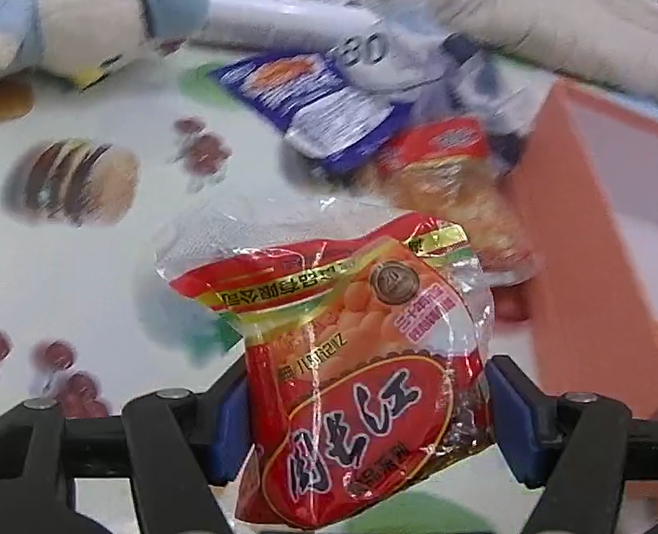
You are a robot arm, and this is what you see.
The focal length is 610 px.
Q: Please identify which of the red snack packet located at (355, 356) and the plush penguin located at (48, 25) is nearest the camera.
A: The red snack packet.
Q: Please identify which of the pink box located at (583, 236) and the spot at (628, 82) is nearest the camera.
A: The pink box located at (583, 236).
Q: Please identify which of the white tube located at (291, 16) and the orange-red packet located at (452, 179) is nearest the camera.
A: The orange-red packet.
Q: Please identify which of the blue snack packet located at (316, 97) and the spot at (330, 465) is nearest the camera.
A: The spot at (330, 465).
